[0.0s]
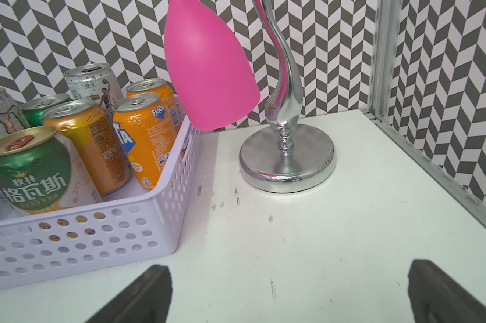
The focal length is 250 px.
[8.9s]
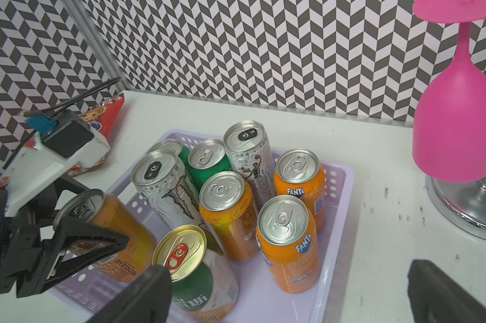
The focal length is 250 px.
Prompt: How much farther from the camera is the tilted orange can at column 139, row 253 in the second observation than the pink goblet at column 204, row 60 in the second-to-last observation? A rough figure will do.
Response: 7 cm

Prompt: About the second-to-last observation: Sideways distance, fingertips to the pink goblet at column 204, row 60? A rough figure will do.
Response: left: 6 cm

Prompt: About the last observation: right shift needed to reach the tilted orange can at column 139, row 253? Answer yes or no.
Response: no

